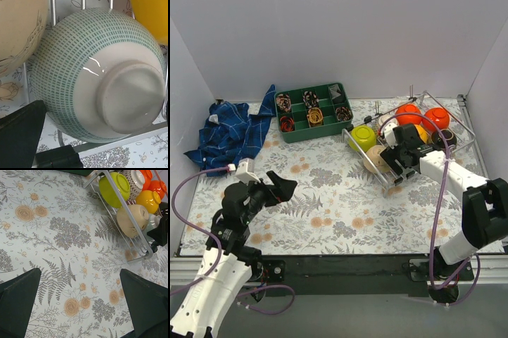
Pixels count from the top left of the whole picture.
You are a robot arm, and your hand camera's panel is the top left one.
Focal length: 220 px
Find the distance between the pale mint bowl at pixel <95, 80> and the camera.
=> 13.1 cm
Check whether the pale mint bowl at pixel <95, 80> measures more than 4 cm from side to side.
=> yes
